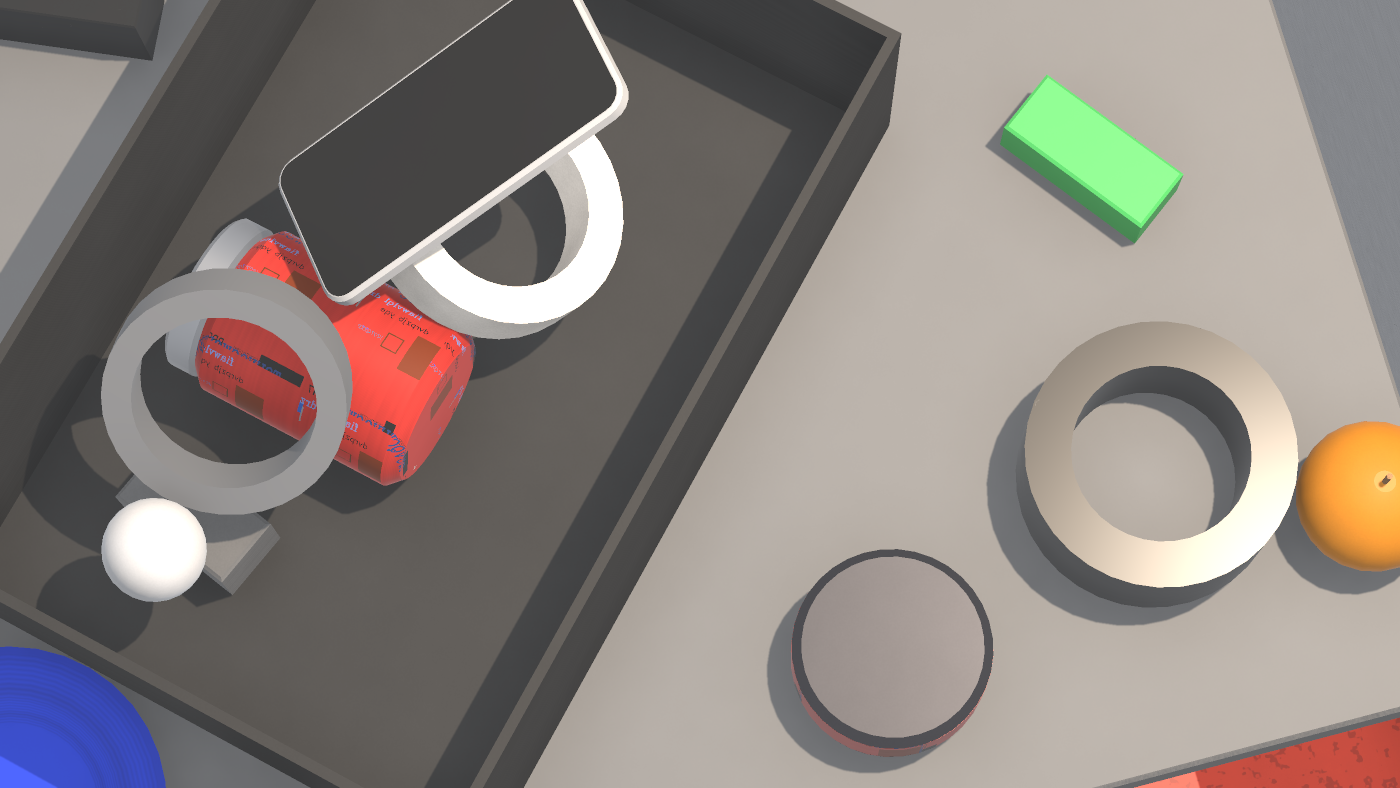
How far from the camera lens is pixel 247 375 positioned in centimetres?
139.0

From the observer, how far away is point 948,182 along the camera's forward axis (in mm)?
1476

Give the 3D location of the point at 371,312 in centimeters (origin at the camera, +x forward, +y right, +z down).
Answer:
(138.8, -13.8, -3.4)

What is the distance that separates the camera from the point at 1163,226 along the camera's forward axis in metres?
1.47

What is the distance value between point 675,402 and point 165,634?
243 millimetres

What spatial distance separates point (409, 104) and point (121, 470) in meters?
0.22

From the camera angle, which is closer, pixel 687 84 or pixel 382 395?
pixel 382 395

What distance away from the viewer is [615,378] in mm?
1454

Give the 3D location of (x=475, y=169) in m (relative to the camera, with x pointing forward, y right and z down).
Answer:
(1.343, -0.091, -0.091)

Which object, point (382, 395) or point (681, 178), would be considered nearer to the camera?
point (382, 395)

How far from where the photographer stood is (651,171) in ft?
4.84

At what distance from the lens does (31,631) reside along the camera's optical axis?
1.40 m

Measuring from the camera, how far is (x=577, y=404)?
1.45m

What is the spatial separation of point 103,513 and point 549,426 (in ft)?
0.65

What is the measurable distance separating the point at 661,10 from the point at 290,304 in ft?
0.81

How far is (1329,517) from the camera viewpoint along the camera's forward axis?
4.555ft

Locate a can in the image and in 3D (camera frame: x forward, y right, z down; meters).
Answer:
(891,652), at (1.391, 0.080, 0.109)
